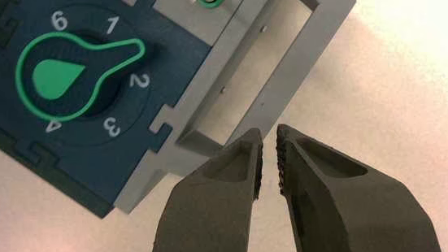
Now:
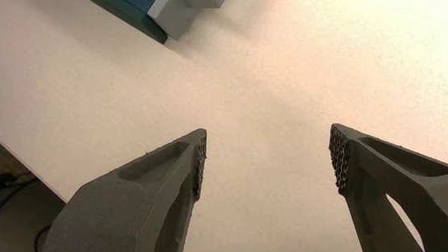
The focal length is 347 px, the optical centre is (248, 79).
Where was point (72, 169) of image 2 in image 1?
out of view
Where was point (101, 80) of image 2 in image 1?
[66, 208]
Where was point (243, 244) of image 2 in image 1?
out of view
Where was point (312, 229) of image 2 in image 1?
out of view
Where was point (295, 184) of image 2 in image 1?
out of view
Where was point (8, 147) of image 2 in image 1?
out of view
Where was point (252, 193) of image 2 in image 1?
out of view
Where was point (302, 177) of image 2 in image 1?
out of view
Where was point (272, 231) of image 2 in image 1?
out of view
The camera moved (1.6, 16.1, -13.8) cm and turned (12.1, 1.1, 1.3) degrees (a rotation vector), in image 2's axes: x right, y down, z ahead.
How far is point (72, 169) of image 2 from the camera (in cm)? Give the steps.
Match in image 1: out of view, so can't triangulate
Estimated depth: about 36.9 cm
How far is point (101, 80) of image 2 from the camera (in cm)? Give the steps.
Match in image 1: (66, 208)
Lens distortion: small
Corrected for the turn = (66, 208) rotated by (-12.1, -1.1, -1.3) degrees = (40, 307)
Disparity in y = 307 - 80 = 227 px
Pixels from centre = 307 - 79 = 228 px
Depth = (focal length * move down - pixels from centre * move ahead) / disparity = (347 * 16.1 - 228 * (-13.8)) / 227 = (5586.7 - (-3146.4)) / 227 = 8733.1 / 227 = 38.5 cm
